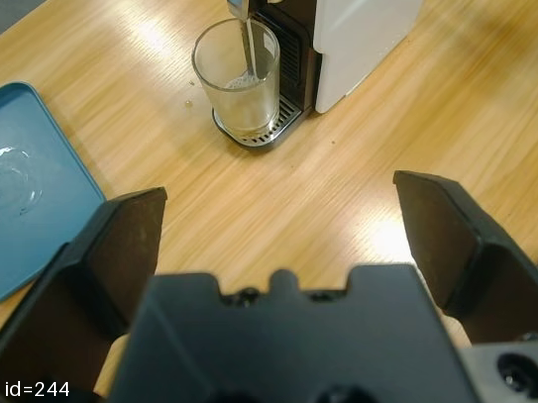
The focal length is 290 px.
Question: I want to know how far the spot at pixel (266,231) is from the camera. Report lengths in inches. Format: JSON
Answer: {"value_in": 12.2}

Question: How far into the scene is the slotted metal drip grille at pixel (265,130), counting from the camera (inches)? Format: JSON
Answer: {"value_in": 12.4}

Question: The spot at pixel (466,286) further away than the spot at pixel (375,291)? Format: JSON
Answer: {"value": true}

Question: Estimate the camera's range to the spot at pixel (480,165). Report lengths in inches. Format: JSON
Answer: {"value_in": 12.5}

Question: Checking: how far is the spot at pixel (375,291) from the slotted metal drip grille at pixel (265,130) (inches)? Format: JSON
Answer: {"value_in": 11.0}

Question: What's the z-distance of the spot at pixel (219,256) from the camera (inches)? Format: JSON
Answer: {"value_in": 12.0}

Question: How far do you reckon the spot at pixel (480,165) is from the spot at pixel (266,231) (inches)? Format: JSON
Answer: {"value_in": 9.8}

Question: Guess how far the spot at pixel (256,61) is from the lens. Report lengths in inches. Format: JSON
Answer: {"value_in": 11.8}

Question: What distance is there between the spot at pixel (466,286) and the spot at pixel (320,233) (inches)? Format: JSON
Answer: {"value_in": 9.0}

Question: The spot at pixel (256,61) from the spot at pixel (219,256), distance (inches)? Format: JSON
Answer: {"value_in": 7.9}

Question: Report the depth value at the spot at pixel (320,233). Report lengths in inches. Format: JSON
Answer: {"value_in": 12.0}

